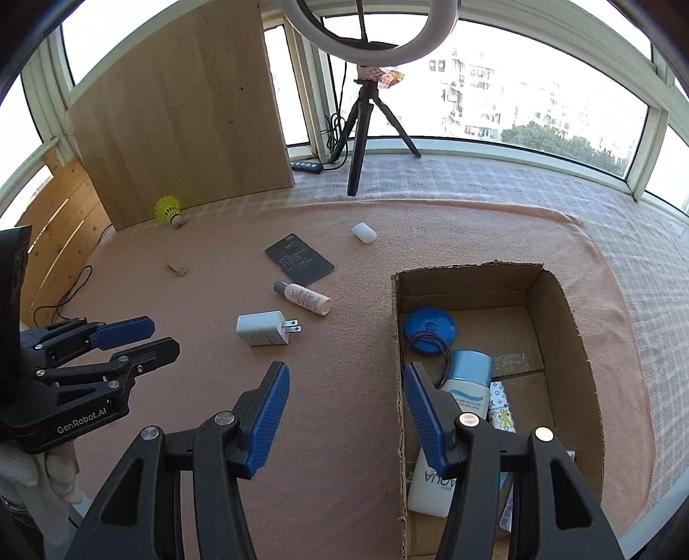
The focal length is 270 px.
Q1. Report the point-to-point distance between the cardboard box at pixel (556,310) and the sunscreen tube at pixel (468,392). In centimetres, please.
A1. 12.4

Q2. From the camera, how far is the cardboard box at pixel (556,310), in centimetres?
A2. 19.9

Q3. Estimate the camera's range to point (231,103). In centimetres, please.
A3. 32.6

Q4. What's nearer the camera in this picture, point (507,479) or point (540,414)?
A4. point (507,479)

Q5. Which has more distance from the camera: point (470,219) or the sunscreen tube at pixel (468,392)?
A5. point (470,219)

